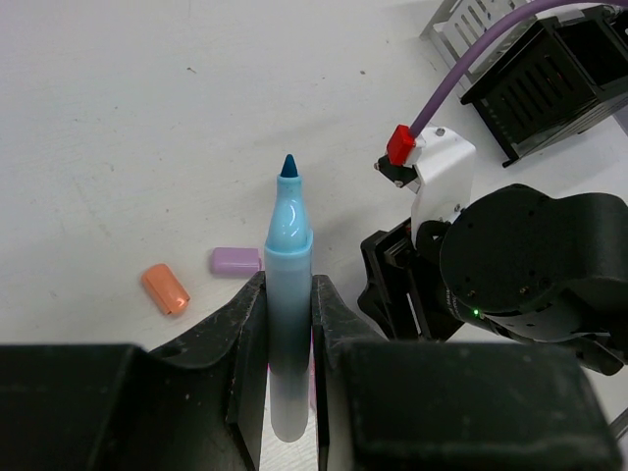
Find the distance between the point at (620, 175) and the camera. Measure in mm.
About 551 millimetres.

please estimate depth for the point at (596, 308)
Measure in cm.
About 16.6 centimetres.

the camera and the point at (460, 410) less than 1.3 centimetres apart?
No.

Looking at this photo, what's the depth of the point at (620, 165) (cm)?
About 55.9 centimetres.

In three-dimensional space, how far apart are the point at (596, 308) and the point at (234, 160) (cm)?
About 31.7 centimetres.

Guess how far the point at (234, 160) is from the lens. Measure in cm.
About 38.7 centimetres.

